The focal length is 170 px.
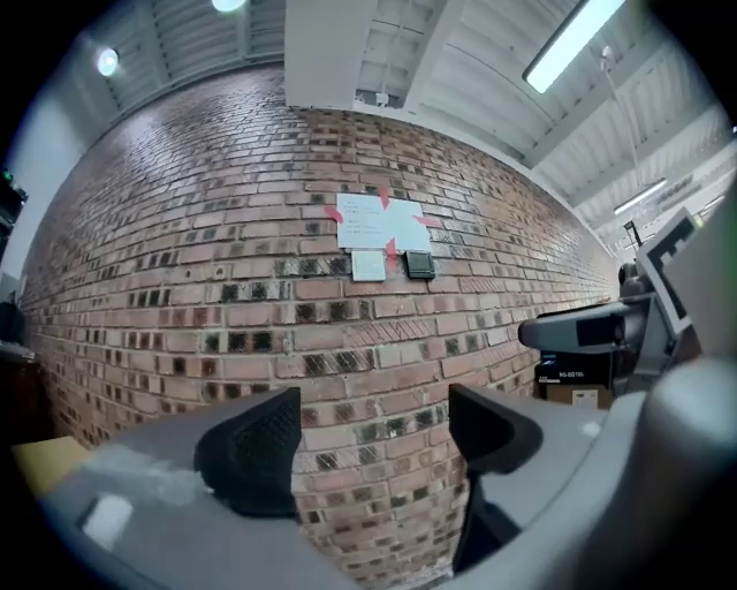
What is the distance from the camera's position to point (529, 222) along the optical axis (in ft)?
2.653

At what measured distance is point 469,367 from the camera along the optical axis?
464 millimetres

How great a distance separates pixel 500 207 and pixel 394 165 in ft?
1.967

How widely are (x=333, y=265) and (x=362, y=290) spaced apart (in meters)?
0.102

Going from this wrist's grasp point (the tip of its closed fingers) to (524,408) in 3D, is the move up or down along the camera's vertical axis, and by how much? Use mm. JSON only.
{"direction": "up", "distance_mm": 17}

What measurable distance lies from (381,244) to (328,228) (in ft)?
0.528

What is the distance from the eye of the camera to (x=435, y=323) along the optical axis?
1.552 ft

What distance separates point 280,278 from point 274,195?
0.296 m

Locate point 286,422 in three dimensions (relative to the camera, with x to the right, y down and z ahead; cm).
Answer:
(-4.2, 5.7, 6.7)

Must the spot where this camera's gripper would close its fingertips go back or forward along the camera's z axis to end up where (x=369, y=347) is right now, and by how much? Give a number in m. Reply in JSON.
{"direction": "forward", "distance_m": 0.305}

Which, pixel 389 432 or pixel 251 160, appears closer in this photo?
pixel 389 432

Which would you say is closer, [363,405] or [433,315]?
[363,405]

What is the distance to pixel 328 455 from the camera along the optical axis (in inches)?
12.62

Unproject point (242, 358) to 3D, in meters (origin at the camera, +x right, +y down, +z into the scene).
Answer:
(-0.305, 0.133, 0.335)

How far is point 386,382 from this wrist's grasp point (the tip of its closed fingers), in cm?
32.4

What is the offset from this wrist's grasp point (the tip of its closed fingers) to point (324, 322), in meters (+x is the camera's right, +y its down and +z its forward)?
(-0.129, -0.004, 0.295)

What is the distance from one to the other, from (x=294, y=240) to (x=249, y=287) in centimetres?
17.2

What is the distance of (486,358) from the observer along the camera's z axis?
486mm

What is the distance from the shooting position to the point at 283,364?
0.357m

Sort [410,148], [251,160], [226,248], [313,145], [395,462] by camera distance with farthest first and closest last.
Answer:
[410,148] → [313,145] → [251,160] → [226,248] → [395,462]

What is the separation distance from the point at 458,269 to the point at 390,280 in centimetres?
25.3

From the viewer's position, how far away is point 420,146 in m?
0.719

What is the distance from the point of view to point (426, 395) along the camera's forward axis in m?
0.413

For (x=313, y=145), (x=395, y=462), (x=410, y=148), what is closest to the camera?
(x=395, y=462)

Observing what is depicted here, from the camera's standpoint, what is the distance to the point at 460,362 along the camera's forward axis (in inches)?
18.12

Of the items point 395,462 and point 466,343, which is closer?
point 395,462

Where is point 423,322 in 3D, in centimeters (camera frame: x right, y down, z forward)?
(13.1, 5.7, 46.4)
